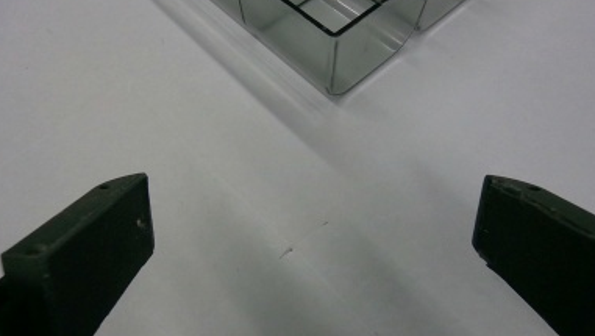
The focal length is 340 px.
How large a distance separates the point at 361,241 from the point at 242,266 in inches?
1.86

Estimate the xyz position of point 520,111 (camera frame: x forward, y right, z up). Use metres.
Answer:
(0.158, 0.102, 0.026)

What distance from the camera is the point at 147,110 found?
164 mm

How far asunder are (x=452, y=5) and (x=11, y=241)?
24.3 cm

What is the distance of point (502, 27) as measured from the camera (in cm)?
18.1

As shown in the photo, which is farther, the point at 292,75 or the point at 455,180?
the point at 292,75

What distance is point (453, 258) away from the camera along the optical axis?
131 millimetres

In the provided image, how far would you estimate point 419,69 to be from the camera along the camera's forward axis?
0.170m

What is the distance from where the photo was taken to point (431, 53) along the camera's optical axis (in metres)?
0.174

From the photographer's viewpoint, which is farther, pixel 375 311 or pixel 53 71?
pixel 53 71

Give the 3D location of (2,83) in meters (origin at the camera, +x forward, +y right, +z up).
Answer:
(0.174, -0.158, 0.045)

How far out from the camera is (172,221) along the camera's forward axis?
140 mm

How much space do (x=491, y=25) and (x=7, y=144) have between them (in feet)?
0.829

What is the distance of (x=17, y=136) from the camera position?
0.523 ft

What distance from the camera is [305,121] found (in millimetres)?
159

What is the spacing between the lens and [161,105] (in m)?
0.165

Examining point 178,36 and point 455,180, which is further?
point 178,36

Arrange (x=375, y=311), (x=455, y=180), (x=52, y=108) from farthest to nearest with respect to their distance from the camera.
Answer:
1. (x=52, y=108)
2. (x=455, y=180)
3. (x=375, y=311)

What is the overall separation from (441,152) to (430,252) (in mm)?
45

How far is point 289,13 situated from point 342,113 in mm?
52

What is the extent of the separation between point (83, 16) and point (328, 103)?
157 millimetres

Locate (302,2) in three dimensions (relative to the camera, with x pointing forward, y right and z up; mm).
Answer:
(191, 3, 94)

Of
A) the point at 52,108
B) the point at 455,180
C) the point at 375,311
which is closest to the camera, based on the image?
the point at 375,311
